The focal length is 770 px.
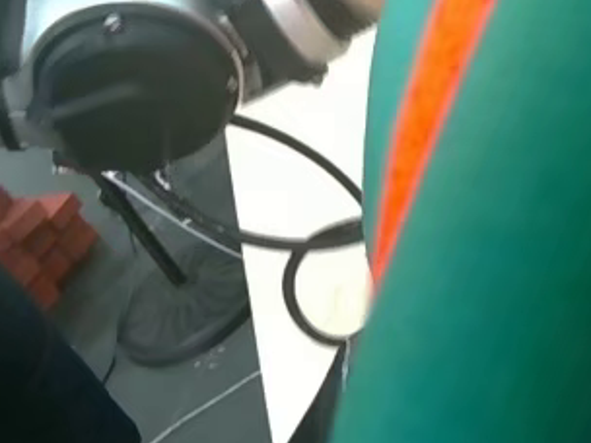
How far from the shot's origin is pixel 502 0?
2.42 inches

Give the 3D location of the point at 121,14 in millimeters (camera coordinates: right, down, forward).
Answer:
(-52, -63, 248)

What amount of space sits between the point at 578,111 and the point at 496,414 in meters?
0.024

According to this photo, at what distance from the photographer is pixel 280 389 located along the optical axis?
12.79 inches

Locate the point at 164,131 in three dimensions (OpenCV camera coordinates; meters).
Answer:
(-0.044, -0.030, 0.271)

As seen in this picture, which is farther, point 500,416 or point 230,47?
point 230,47

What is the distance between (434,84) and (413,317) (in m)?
0.024

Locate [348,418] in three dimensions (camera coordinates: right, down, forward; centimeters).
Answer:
(0.5, 1.7, 6.6)

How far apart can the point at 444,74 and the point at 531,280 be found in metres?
0.024

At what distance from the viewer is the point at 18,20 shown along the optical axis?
0.266m

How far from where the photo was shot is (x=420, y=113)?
7.4cm

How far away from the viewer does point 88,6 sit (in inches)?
9.77

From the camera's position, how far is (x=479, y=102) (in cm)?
6.1

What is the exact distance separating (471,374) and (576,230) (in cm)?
1.4

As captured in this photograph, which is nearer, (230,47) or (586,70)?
(586,70)

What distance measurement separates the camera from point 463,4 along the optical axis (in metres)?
0.071

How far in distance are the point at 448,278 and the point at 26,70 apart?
0.756ft

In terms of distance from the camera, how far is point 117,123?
0.873 feet

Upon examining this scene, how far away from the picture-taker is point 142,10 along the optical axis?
247 mm

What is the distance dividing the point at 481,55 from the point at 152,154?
0.224 metres
